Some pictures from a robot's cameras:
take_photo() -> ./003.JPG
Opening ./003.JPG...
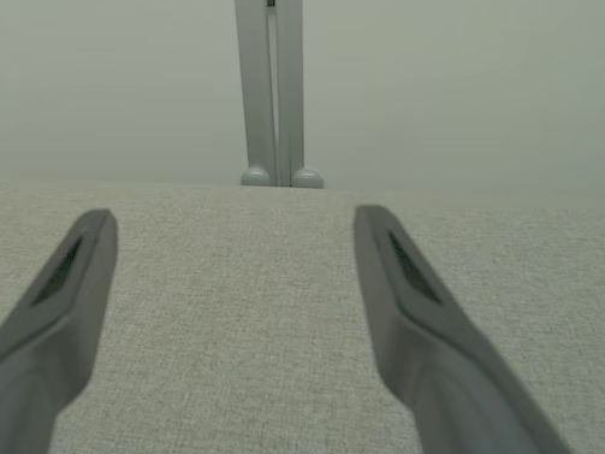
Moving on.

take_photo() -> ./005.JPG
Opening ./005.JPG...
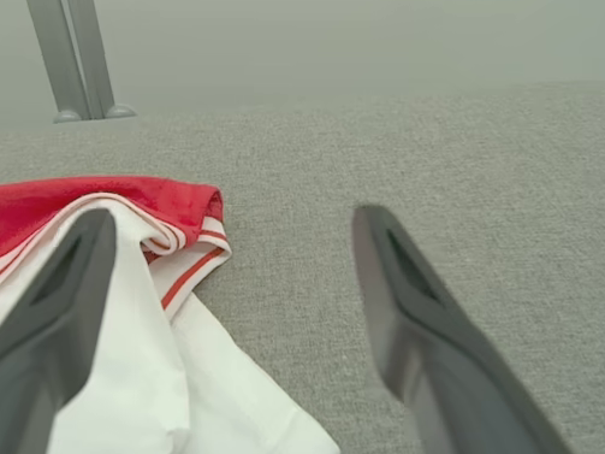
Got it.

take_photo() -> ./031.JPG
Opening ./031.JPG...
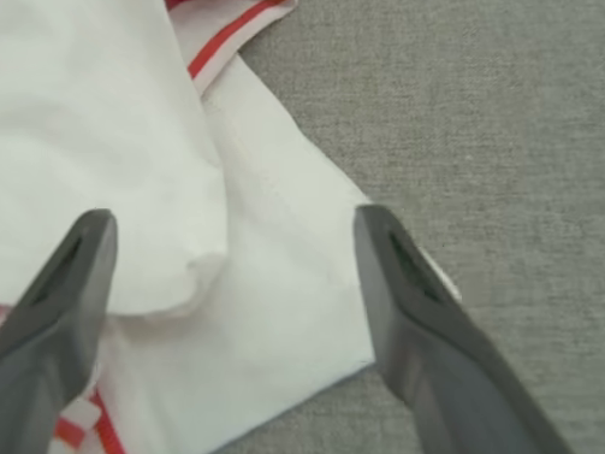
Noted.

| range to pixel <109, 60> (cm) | 13.4 |
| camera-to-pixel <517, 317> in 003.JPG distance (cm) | 33.0 |
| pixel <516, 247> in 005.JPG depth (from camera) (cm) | 29.6 |
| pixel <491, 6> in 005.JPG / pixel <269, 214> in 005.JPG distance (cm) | 51.0 |
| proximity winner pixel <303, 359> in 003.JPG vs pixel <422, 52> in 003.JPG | pixel <303, 359> in 003.JPG |
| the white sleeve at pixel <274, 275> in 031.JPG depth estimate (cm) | 13.5 |
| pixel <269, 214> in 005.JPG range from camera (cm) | 31.5 |
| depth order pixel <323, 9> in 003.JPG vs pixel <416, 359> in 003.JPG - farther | pixel <323, 9> in 003.JPG |
